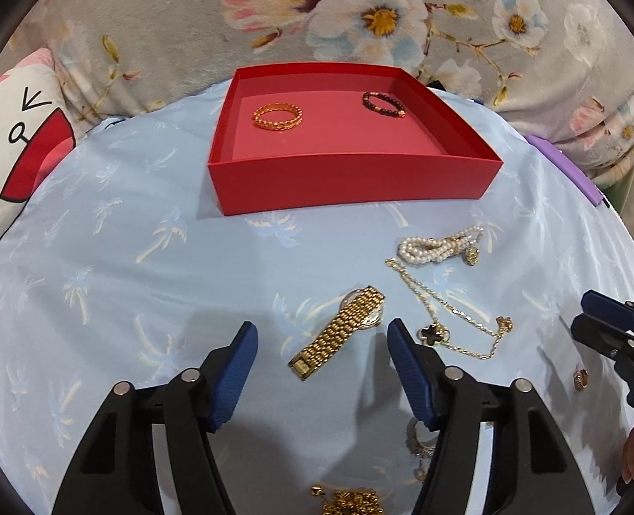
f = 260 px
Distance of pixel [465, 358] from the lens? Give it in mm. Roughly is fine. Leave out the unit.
117
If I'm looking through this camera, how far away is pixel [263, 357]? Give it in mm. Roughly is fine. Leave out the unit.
117
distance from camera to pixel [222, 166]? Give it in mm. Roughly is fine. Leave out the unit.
143
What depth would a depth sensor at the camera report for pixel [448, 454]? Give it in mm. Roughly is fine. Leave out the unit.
41
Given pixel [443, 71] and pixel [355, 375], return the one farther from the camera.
pixel [443, 71]
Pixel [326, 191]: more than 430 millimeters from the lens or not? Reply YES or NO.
NO
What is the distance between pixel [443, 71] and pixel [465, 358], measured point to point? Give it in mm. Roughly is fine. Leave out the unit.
542
